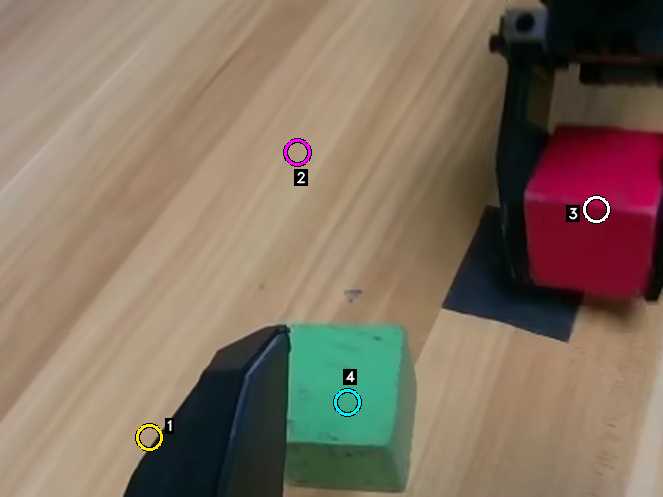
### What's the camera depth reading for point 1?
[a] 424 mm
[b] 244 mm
b

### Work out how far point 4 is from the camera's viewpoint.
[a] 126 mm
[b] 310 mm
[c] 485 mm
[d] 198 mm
d

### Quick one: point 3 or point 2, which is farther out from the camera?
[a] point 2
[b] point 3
a

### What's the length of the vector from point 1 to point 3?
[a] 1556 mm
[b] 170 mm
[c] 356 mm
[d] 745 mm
b

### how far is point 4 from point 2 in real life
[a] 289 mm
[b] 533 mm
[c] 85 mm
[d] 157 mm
d

